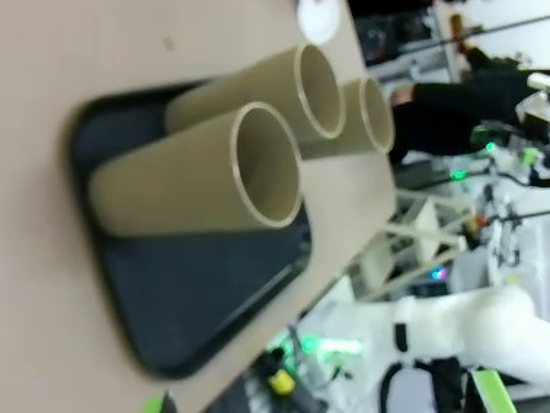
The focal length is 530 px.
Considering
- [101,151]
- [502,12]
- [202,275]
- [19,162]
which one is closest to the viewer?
[19,162]

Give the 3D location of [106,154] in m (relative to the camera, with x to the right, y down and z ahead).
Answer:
(-0.146, -0.045, 0.442)

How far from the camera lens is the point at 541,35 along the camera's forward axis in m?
3.108

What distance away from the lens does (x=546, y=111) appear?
811mm

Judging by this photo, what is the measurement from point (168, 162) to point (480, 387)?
0.931 feet

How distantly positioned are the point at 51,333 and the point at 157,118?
0.233 metres

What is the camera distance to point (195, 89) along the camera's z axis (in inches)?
21.54

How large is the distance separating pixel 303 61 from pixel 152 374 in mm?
314

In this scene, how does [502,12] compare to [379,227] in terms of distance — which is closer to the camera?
[379,227]

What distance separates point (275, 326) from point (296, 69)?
0.329 m

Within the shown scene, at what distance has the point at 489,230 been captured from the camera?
243.2cm

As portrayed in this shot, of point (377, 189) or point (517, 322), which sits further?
point (377, 189)

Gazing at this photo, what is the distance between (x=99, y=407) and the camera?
0.393 meters

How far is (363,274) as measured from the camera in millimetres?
2358

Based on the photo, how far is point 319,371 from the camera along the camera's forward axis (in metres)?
0.931

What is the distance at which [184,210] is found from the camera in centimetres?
36.2

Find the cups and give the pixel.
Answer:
[252,169]

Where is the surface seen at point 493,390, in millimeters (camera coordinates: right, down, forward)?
(53, 44, 115)
